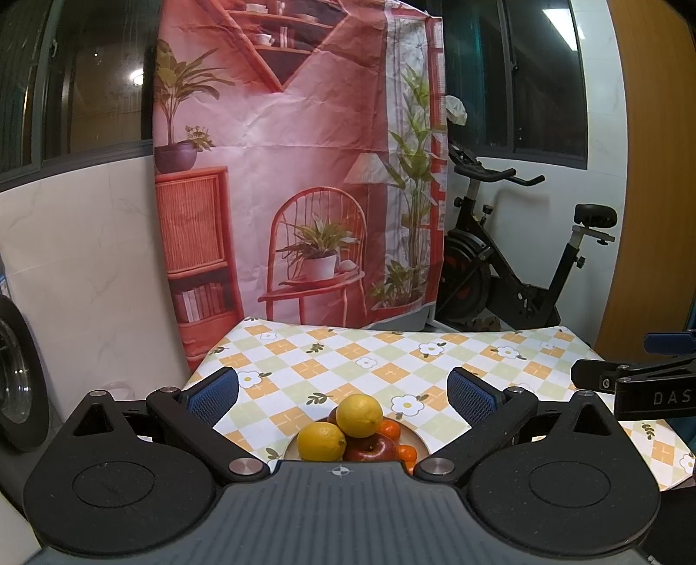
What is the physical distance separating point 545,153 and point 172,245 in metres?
1.783

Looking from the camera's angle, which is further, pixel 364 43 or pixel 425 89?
pixel 425 89

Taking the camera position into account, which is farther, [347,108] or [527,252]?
[527,252]

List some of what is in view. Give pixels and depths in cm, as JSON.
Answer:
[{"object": "bowl", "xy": [416, 437], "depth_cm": 41.9}]

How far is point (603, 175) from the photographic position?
107.7 centimetres

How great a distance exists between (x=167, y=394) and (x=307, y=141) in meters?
1.036

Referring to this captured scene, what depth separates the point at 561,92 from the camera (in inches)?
45.60

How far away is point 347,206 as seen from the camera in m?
1.156

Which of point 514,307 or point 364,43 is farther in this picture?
point 514,307

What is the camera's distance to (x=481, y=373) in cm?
59.6

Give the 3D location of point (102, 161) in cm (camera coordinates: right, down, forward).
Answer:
(-83.6, -46.7, 84.2)

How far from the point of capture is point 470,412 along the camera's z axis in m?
0.112

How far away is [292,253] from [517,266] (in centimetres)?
122.2

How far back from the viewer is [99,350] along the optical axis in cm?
99.5

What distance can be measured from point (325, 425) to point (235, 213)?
73.5 centimetres

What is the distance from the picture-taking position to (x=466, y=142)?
5.861 ft

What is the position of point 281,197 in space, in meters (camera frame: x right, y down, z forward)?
(-0.190, -0.307, 0.988)

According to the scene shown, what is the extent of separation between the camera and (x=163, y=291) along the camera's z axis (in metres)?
1.102
